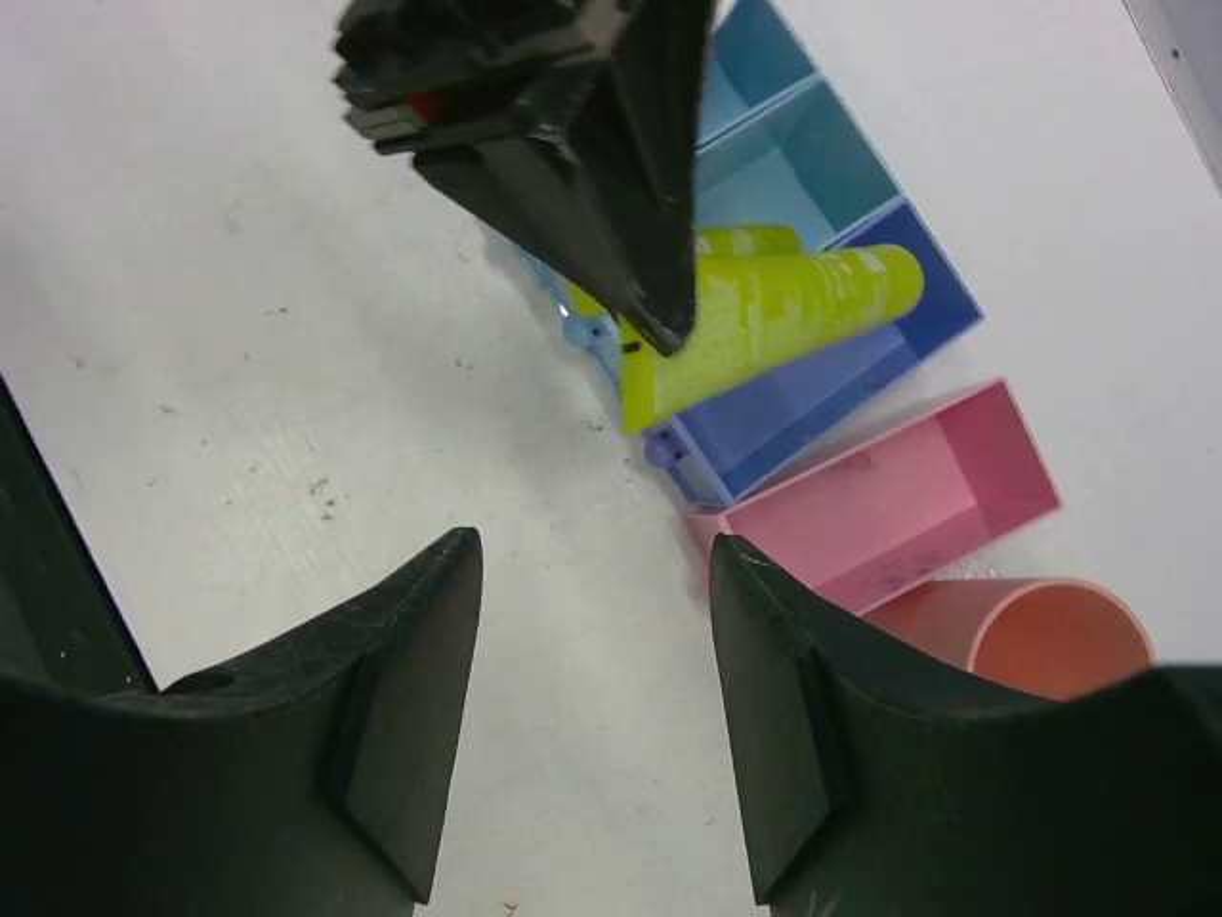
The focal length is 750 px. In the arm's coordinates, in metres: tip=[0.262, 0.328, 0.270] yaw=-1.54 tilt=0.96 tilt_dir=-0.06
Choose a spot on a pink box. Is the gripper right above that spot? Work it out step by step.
Pink box: pixel (867, 524)
Going straight down, the gripper lands at: (536, 533)
Offset right in the image ~ 0.188 m
Offset up in the image ~ 0.005 m
Image right, in the arm's axes = (cos(yaw), sin(yaw)) = (cos(-1.54), sin(-1.54)) = (0.031, -1.000)
Image up, in the arm's axes = (-sin(yaw), cos(yaw)) = (1.000, 0.031)
Move = offset right * image right + offset up * image up = 0.188 * (0.031, -1.000) + 0.005 * (1.000, 0.031) = (0.011, -0.188) m
Target = tip + move = (0.262, 0.328) + (0.011, -0.188) = (0.273, 0.140) m
Distance to move = sqrt(0.011**2 + (-0.188)**2) = 0.188 m
Lined up (within 0.02 m)? 0.188 >= 0.02, so no
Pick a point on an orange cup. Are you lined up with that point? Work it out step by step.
Orange cup: pixel (1051, 639)
Going straight down, the gripper lands at: (536, 533)
Offset right in the image ~ 0.240 m
Offset up in the image ~ -0.049 m
Image right, in the arm's axes = (cos(yaw), sin(yaw)) = (cos(-1.54), sin(-1.54)) = (0.031, -1.000)
Image up, in the arm's axes = (-sin(yaw), cos(yaw)) = (1.000, 0.031)
Move = offset right * image right + offset up * image up = 0.240 * (0.031, -1.000) + (-0.049) * (1.000, 0.031) = (-0.042, -0.242) m
Target = tip + move = (0.262, 0.328) + (-0.042, -0.242) = (0.220, 0.086) m
Distance to move = sqrt((-0.042)**2 + (-0.242)**2) = 0.246 m
Lined up (within 0.02 m)? 0.246 >= 0.02, so no
